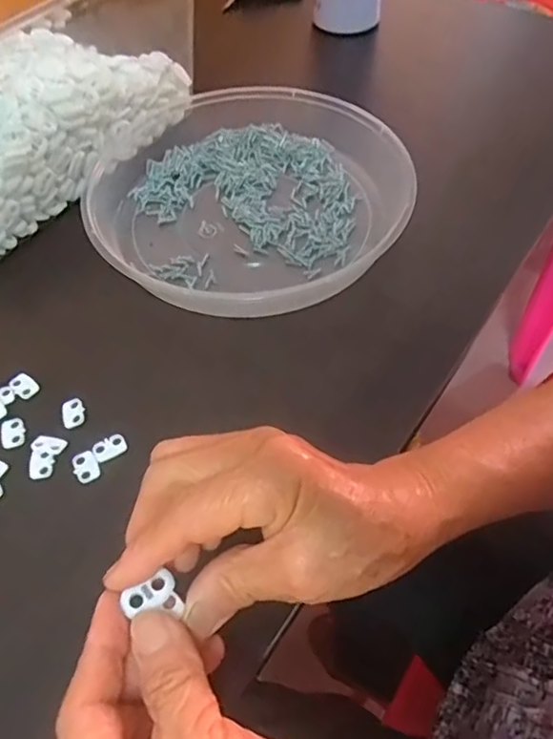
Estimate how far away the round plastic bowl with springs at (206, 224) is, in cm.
43.5
